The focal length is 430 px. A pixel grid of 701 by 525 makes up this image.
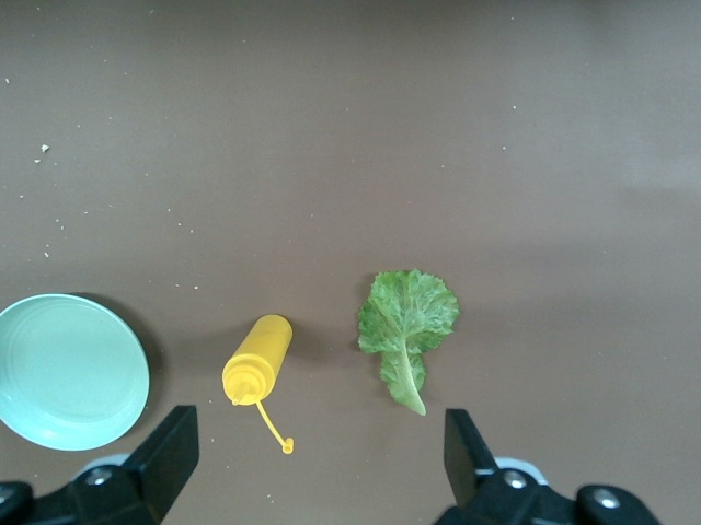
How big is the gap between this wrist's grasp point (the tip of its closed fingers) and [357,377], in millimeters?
377

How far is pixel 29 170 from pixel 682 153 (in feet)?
2.47

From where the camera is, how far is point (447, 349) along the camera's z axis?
52.6 centimetres

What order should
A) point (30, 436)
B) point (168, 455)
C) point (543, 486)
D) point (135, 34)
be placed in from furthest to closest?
point (30, 436), point (135, 34), point (168, 455), point (543, 486)

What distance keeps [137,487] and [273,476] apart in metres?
0.50

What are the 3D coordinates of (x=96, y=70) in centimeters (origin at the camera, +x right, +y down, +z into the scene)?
(-28.3, -21.4, 46.3)

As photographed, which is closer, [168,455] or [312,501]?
[168,455]

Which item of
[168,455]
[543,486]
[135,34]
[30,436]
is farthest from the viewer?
[30,436]

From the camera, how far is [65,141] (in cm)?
47.6

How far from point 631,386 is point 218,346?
0.52 metres

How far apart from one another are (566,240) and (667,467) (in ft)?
1.13

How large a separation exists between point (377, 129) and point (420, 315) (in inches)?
8.65

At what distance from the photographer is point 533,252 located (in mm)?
505

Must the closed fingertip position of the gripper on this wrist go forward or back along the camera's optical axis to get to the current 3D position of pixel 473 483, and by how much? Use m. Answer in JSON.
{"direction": "back", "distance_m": 0.050}

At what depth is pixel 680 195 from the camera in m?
0.49

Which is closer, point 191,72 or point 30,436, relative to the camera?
point 191,72

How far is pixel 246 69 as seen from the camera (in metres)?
0.47

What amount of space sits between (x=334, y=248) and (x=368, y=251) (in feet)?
0.13

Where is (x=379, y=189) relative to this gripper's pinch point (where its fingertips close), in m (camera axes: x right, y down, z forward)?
(0.041, -0.146, 0.326)

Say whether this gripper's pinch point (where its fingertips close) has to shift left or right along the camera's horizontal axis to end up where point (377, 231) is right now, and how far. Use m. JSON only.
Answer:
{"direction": "right", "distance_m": 0.039}

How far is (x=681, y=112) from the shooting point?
0.48 m

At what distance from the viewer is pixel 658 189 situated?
0.49 metres

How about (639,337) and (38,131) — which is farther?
(639,337)

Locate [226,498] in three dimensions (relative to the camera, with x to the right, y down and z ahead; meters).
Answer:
(-0.169, 0.311, 0.558)

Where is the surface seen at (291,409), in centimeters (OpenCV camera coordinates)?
(-7.8, 18.5, 53.7)

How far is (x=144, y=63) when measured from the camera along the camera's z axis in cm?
46.3

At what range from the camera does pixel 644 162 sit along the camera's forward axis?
1.599 ft
